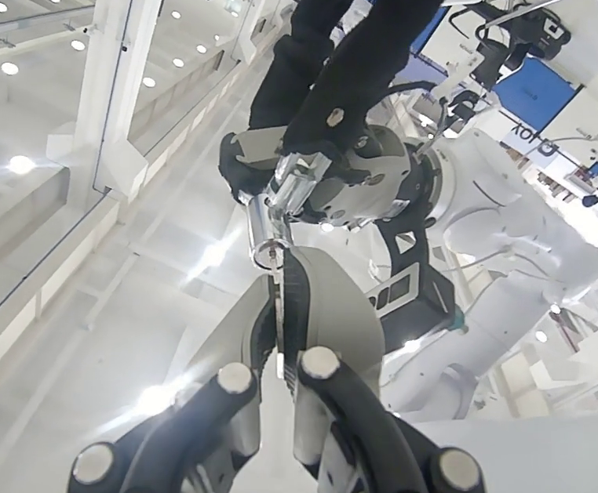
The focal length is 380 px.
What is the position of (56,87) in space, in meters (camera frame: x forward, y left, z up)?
(5.754, 3.855, 2.585)

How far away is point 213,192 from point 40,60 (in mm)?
3626

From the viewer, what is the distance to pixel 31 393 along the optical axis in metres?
3.816

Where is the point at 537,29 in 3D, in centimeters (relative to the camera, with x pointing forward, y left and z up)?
(206.6, -124.0, 112.2)

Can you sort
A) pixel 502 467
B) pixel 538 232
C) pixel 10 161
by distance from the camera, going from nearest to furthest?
pixel 502 467, pixel 538 232, pixel 10 161

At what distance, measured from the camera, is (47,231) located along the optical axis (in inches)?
192.59

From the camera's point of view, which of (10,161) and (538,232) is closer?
(538,232)

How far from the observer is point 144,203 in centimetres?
558.1

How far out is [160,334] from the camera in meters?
4.649

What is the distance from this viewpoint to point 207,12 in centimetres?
736.4

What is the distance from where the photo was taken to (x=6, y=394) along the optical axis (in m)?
3.721

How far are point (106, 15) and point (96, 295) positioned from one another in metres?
3.963

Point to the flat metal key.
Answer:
[276, 317]

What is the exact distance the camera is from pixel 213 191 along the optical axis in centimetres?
621.2

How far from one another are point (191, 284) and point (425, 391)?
192.39 inches

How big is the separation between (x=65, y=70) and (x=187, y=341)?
5072 mm

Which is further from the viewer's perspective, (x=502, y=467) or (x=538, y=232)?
(x=538, y=232)

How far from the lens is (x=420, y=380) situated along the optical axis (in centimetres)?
60.2
